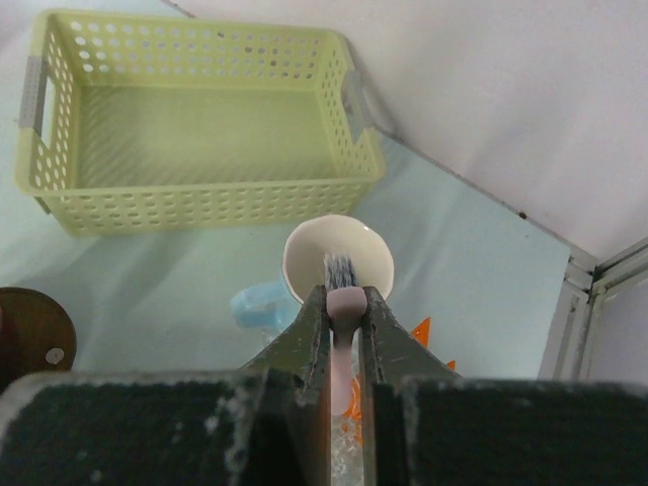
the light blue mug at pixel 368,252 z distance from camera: 331 millimetres
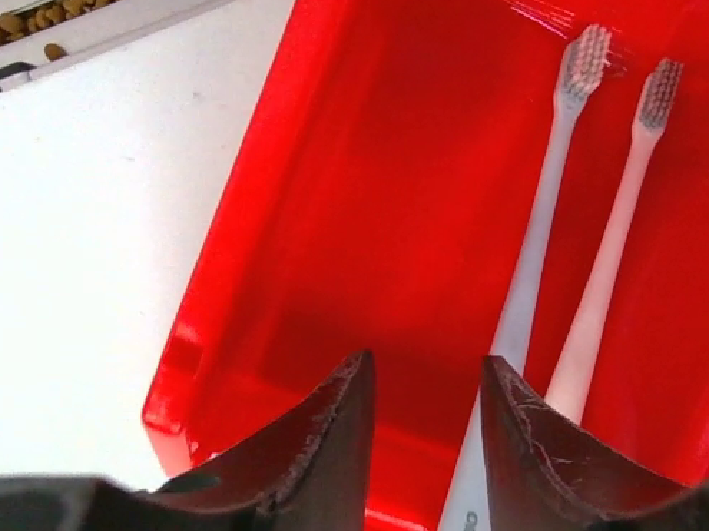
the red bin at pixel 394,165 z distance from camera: 199 millimetres
